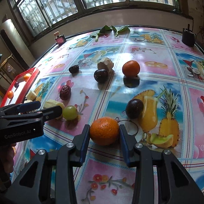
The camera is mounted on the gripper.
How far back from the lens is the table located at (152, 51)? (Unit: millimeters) Around 208mm.
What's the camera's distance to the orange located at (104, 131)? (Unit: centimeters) Around 10.1cm.
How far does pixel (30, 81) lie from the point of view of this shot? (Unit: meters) Around 0.277m.
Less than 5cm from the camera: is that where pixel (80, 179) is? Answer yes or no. No.
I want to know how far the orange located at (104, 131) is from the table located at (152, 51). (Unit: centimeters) Around 23.7cm.
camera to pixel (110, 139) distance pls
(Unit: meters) Around 0.102m.
